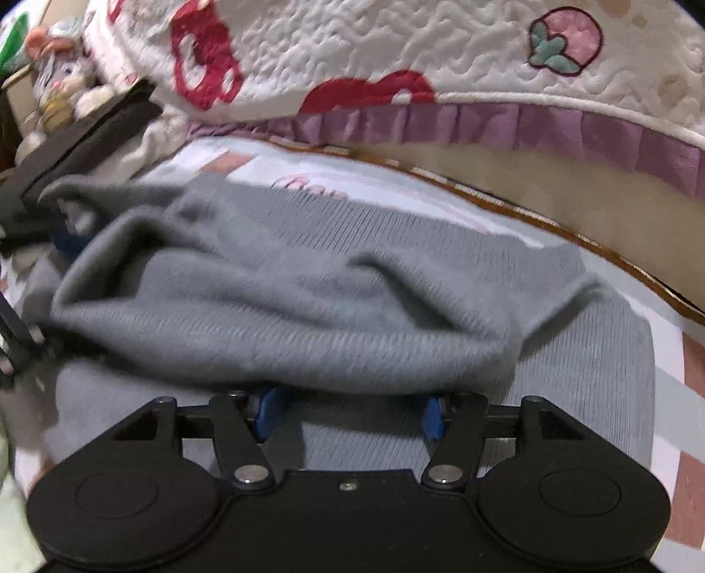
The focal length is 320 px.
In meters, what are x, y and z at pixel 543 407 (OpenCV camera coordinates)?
(0.056, 0.031, 0.080)

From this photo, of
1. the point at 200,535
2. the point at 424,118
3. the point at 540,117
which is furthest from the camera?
the point at 424,118

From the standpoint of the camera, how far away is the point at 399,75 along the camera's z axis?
0.293 m

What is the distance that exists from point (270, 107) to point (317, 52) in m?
0.134

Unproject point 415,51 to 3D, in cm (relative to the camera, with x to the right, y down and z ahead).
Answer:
(6.8, -25.4, 26.3)

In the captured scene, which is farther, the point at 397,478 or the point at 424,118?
the point at 424,118

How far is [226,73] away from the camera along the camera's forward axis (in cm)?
45.7

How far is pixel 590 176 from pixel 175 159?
0.587 metres

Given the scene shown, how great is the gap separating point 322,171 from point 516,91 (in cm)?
24.5

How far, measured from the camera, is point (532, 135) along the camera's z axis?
0.249 m

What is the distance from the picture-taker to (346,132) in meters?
0.387

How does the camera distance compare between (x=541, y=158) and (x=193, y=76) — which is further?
(x=193, y=76)

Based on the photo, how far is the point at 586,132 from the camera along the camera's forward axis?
0.680ft

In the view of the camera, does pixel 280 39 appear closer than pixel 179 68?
Yes

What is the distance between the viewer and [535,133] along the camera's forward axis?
0.805 feet

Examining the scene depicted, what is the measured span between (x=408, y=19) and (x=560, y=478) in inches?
14.59

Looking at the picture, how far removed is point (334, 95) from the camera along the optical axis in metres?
0.358

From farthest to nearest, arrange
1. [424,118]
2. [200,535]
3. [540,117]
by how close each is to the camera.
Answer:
[424,118] → [540,117] → [200,535]

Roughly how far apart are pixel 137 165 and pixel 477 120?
1.722 ft

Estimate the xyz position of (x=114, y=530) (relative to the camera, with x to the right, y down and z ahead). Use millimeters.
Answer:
(-39, 39, 35)

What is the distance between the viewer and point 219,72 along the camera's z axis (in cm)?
46.1

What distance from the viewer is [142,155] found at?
1.487ft
